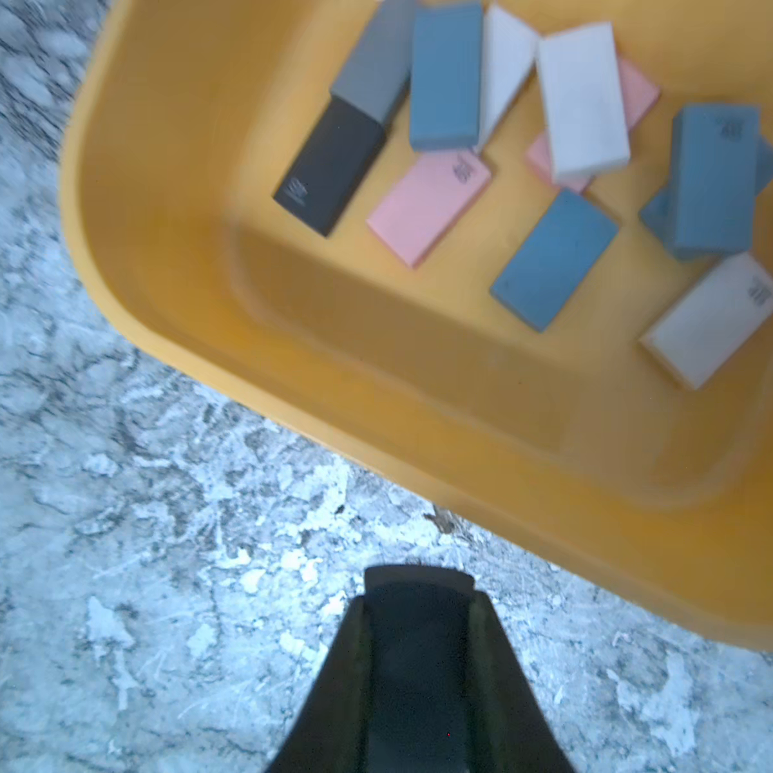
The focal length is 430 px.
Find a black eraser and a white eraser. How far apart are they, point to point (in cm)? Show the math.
Black eraser: pixel (343, 143), depth ≈ 16.8 cm
White eraser: pixel (704, 328), depth ≈ 15.6 cm
Difference in the image plane ≈ 14.9 cm
Depth difference = 16.8 − 15.6 = 1.2 cm
Straight-line distance = √(difference in the image plane² + depth difference²) = √(14.9² + 1.2²) = 14.9 cm
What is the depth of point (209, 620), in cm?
18.0
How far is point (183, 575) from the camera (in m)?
0.182
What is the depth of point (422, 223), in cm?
16.5
